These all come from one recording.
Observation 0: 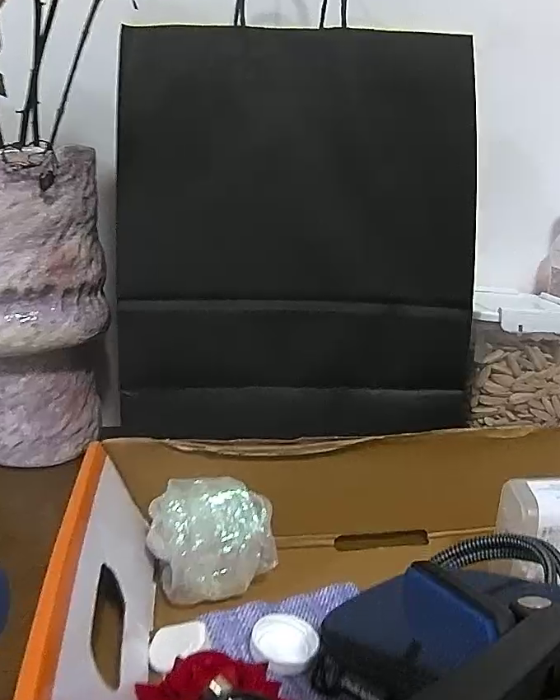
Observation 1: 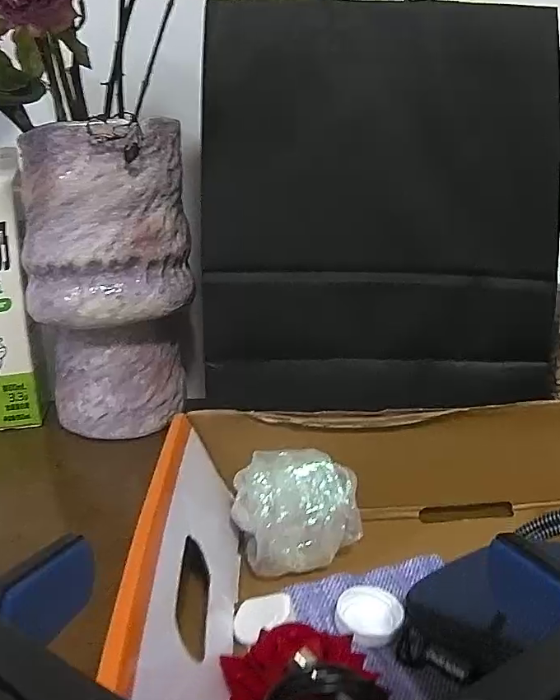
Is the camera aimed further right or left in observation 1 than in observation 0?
Left

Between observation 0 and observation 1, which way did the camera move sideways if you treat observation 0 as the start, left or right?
Left

